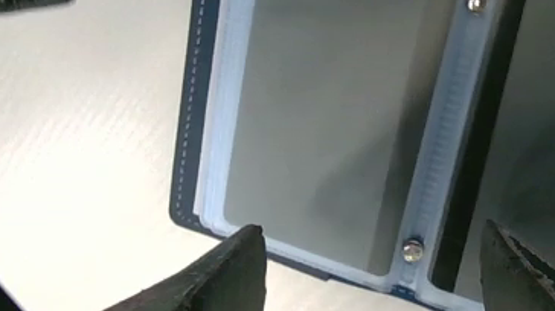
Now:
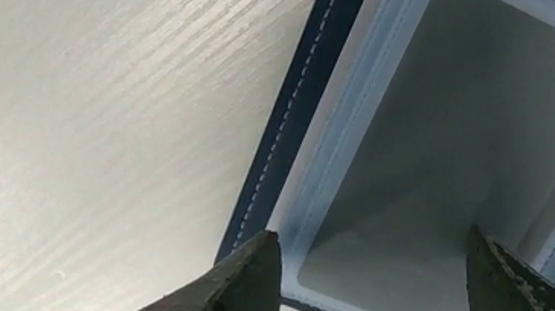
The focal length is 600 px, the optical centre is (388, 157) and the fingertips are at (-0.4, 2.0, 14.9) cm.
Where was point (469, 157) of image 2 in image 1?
[326, 83]
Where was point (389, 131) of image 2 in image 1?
[259, 72]
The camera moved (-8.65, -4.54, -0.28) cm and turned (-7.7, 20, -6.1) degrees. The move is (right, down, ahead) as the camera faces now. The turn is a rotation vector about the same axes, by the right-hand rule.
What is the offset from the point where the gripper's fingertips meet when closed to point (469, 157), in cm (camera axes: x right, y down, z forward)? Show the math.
In image 1: (326, 83)
Lens distortion: small
With the camera's turn undone = (326, 83) rotated by (7.7, -20, 6.1) degrees = (106, -33)
Disparity in x = 106 - 469 = -363 px
Pixels from centre = 106 - 388 = -282 px
Depth = (focal length * move right - pixels from centre * move ahead) / disparity = (600 * (-8.65) - (-282) * (-0.28)) / (-363) = (-5190 - 78.96) / (-363) = -5268.96 / (-363) = 14.5 cm
Right of the camera = (x - centre x) * depth / focal length = (469 - 388) * 14.5 / 600 = 2.0 cm
Down from the camera = (y - centre y) * depth / focal length = (157 - 157) * 14.5 / 600 = 0.0 cm
From the fingertips = (right, down, depth) - fingertips = (2.0, 0.0, 14.5) - (-0.4, 2.0, 14.9) = (2.4, -2.0, -0.4) cm
If I closed now, would that point be between the fingertips? maybe
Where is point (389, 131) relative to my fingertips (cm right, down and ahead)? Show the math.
In image 1: (259, 72)
Lens distortion: small
With the camera's turn undone = (259, 72) rotated by (7.7, -20, 6.1) degrees = (19, -62)
Disparity in x = 19 - 389 = -370 px
Pixels from centre = 19 - 388 = -369 px
Depth = (focal length * move right - pixels from centre * move ahead) / disparity = (600 * (-8.65) - (-369) * (-0.28)) / (-370) = (-5190 - 103.32) / (-370) = -5293.32 / (-370) = 14.3 cm
Right of the camera = (x - centre x) * depth / focal length = (389 - 388) * 14.3 / 600 = 0.0 cm
Down from the camera = (y - centre y) * depth / focal length = (131 - 157) * 14.3 / 600 = -0.6 cm
From the fingertips = (right, down, depth) - fingertips = (0.0, -0.6, 14.3) - (-0.4, 2.0, 14.9) = (0.4, -2.6, -0.6) cm
If I closed now, would that point be between the fingertips? no
